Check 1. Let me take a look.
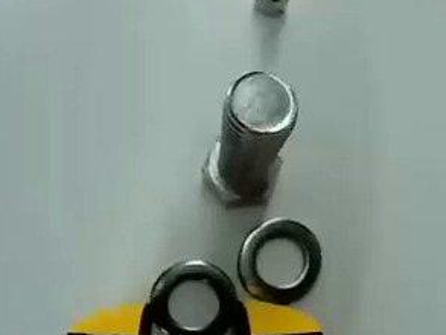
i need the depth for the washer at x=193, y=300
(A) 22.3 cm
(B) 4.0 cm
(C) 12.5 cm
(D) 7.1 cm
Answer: (C)
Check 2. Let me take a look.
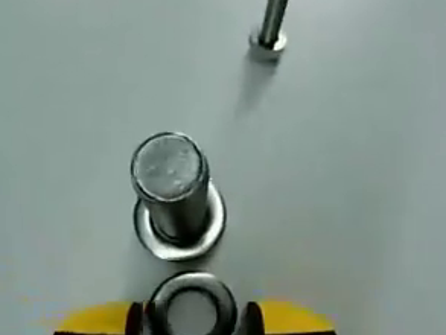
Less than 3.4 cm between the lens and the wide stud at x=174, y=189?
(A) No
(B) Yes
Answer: (A)
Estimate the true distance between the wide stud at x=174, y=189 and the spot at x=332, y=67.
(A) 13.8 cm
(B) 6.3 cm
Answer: (A)
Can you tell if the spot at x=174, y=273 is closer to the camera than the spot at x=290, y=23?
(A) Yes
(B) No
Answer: (A)
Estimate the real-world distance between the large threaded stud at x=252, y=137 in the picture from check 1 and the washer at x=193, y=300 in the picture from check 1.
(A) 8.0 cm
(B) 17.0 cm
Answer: (A)
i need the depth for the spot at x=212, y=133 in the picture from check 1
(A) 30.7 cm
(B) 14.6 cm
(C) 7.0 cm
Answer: (B)
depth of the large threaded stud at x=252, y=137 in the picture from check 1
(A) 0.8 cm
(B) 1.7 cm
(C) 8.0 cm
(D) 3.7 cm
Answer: (C)
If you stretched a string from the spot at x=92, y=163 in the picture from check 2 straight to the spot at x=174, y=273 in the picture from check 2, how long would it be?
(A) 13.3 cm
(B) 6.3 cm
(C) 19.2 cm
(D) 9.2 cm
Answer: (B)
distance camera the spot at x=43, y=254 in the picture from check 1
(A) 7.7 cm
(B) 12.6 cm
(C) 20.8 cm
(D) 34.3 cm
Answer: (B)
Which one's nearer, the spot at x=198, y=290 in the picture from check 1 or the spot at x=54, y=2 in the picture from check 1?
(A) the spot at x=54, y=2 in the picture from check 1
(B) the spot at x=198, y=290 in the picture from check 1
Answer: (B)
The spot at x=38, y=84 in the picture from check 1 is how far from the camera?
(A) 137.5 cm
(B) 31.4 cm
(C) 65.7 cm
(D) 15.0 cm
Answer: (D)
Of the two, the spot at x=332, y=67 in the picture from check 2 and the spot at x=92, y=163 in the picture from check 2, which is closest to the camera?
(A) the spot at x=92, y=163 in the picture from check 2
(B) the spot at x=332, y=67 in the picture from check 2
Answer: (A)
